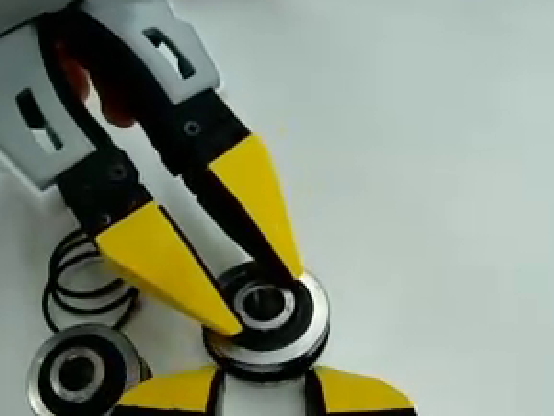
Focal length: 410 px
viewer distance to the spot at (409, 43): 0.336 m
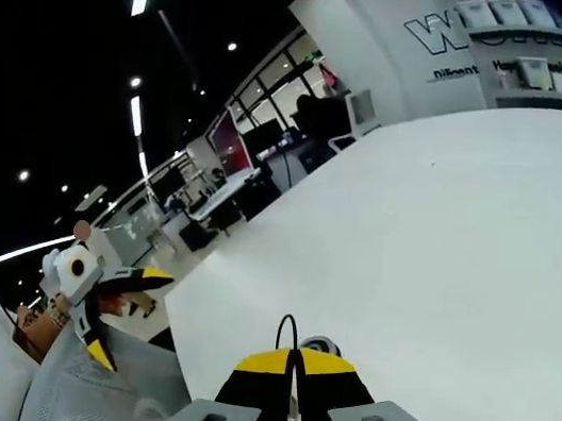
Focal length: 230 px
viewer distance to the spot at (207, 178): 4.235 m
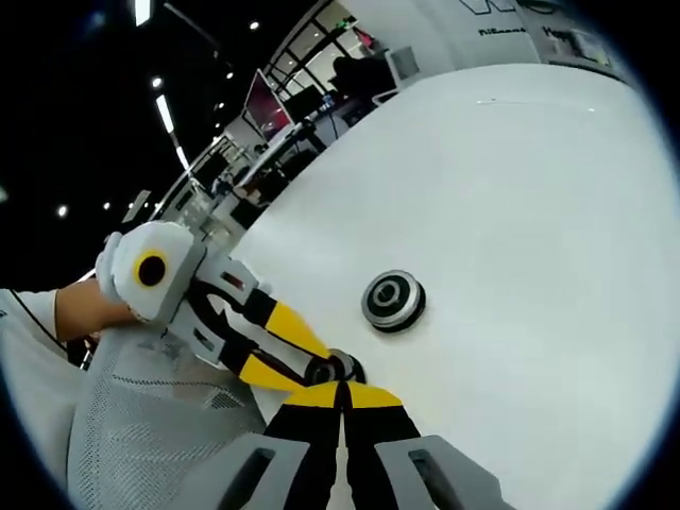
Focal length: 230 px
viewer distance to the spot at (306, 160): 2.219 m
